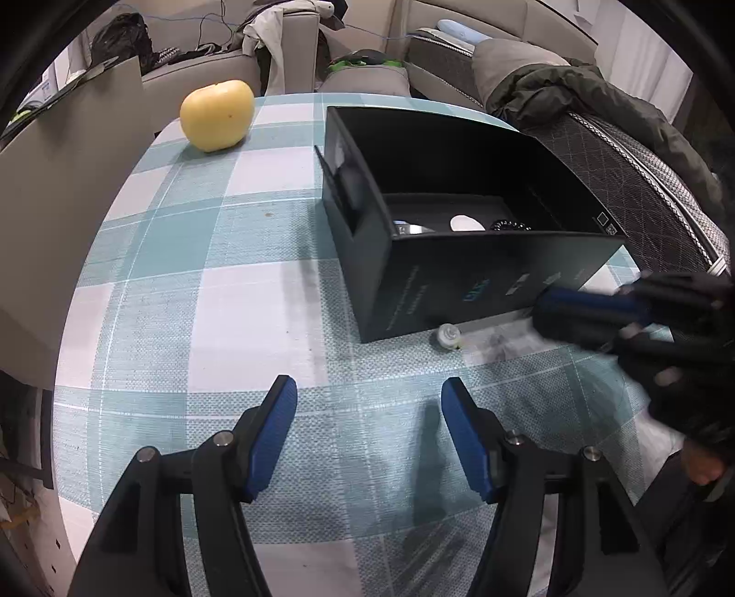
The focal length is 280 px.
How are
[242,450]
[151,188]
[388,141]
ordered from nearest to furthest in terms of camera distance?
1. [242,450]
2. [388,141]
3. [151,188]

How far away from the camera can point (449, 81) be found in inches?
34.87

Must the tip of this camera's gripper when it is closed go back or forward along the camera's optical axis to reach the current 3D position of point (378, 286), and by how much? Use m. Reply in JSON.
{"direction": "back", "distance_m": 0.033}

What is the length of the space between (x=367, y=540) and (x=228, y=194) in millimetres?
235

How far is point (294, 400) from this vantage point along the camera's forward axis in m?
0.111

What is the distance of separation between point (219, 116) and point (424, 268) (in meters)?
0.229

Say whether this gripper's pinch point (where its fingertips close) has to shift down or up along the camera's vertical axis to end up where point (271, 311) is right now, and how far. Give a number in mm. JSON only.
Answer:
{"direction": "up", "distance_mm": 36}

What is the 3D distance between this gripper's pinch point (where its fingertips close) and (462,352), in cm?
5.5

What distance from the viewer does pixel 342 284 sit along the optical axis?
15.6 centimetres

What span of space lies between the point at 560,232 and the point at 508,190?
147 mm

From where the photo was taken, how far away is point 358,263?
12.1cm

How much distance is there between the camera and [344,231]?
0.137m

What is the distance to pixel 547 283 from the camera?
140mm

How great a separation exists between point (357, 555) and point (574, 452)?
13.5 cm

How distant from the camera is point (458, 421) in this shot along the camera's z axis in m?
0.095

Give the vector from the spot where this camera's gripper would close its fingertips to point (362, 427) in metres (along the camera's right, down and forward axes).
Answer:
(-0.002, 0.016, -0.011)

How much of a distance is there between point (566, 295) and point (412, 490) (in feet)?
0.370

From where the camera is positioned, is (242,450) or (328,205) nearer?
(242,450)

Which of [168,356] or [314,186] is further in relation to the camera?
[314,186]

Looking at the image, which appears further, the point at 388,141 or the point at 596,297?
the point at 388,141

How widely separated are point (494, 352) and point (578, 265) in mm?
75

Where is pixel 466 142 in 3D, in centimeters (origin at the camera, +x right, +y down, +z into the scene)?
(7.2, -12.5, 17.0)

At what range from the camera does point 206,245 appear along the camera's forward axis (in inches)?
6.20

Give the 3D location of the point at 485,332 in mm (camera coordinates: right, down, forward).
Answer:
(69, 11, 153)

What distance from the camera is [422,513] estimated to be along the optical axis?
101 mm

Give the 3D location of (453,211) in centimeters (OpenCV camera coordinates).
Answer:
(6.8, -8.0, 20.4)

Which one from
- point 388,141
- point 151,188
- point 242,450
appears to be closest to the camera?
point 242,450
